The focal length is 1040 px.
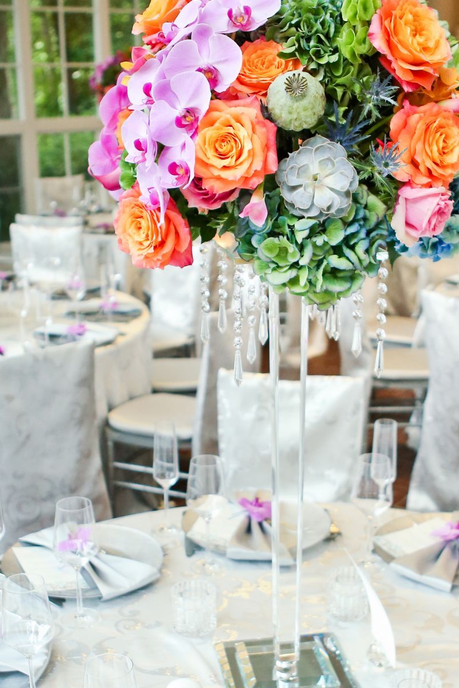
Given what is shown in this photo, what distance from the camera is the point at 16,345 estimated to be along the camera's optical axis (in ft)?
12.3

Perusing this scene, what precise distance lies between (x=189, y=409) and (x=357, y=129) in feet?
8.68

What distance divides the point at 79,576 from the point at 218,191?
2.81 feet

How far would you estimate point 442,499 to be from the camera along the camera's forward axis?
3751mm

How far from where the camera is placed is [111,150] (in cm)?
152

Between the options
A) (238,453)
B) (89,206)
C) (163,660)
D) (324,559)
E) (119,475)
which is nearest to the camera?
(163,660)

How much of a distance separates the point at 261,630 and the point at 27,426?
1.33 metres

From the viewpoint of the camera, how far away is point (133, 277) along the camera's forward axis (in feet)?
19.7

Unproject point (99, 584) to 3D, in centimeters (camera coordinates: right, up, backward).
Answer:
(-25, -45, -193)

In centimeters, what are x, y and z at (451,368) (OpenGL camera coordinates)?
(78, -9, -365)

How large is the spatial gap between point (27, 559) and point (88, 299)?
2.70 meters

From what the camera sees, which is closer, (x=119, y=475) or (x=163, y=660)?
(x=163, y=660)

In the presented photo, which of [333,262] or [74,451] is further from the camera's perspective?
[74,451]

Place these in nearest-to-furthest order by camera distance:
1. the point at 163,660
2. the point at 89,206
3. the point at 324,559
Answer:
the point at 163,660
the point at 324,559
the point at 89,206

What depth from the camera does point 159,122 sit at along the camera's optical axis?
1.35 metres

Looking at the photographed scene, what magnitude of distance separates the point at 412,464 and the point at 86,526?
3015 mm

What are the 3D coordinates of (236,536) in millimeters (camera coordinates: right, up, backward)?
(13, -394, -2110)

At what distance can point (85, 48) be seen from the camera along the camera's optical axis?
812 cm

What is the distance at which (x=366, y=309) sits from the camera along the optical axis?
490 centimetres

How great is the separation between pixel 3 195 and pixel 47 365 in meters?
5.23

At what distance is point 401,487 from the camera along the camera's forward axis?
4450 millimetres

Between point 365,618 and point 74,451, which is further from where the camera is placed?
point 74,451

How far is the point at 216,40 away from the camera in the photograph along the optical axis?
1340 millimetres
